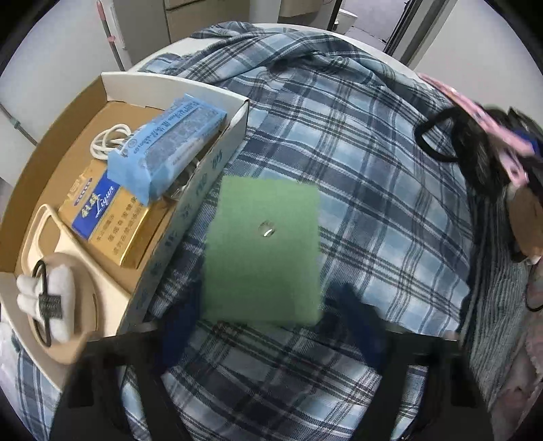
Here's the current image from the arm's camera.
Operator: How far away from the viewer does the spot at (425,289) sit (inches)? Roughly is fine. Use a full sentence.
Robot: Along the camera's viewing axis, the spot at (425,289) is 5 inches out.
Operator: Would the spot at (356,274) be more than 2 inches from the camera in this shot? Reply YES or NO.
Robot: YES
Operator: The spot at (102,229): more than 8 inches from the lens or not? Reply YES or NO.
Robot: NO
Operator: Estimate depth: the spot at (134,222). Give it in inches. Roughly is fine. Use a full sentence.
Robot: Along the camera's viewing axis, the spot at (134,222) is 4 inches out.
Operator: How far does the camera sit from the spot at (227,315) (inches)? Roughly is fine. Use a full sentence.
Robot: The image puts the spot at (227,315) at a depth of 4 inches.
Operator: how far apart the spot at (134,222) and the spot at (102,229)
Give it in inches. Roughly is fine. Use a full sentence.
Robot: The Euclidean distance from the spot at (134,222) to the spot at (102,229) measures 1 inch.
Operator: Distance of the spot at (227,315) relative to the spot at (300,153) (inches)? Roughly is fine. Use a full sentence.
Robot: The distance of the spot at (300,153) from the spot at (227,315) is about 5 inches.
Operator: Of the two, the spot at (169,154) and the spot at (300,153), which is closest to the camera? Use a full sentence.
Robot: Looking at the spot at (169,154) and the spot at (300,153), the camera sits closer to the spot at (169,154).
